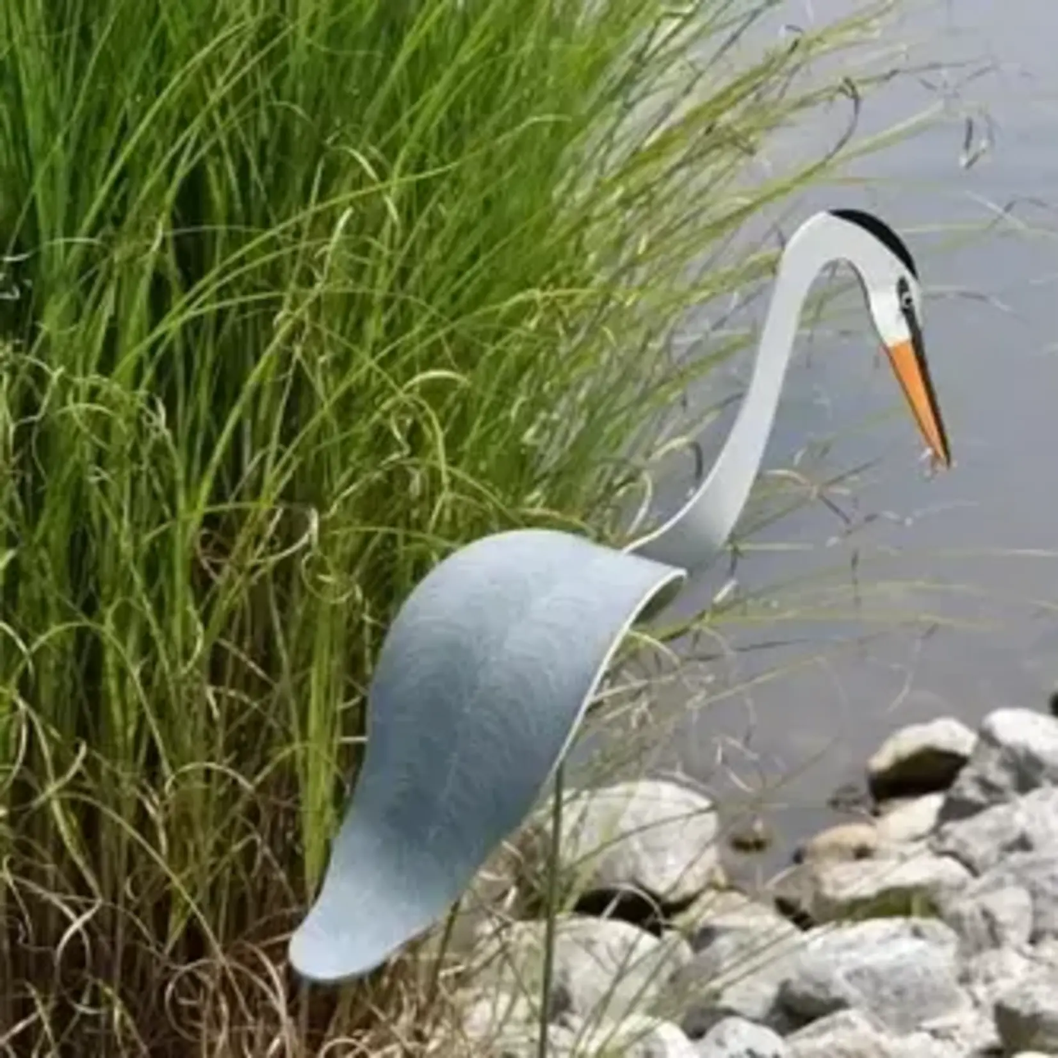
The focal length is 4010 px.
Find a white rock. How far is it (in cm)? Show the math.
Location: (633, 840)
Edges: (520, 836), (717, 842)
Span in pixels = √((717 − 520)² + (842 − 836)²) = 197 px
Physical span ≈ 16.6 cm
Depth = focal length × physical span / span in pixels = 4010 × 16.6 / 197 = 337.9 cm
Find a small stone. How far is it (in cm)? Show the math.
Location: (878, 973)
Edges: (783, 982), (957, 969)
Span in pixels = √((957 − 783)² + (982 − 969)²) = 174 px
Physical span ≈ 13.5 cm
Depth = focal length × physical span / span in pixels = 4010 × 13.5 / 174 = 311.1 cm
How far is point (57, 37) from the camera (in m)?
2.380
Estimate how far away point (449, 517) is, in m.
2.403
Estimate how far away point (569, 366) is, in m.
2.530
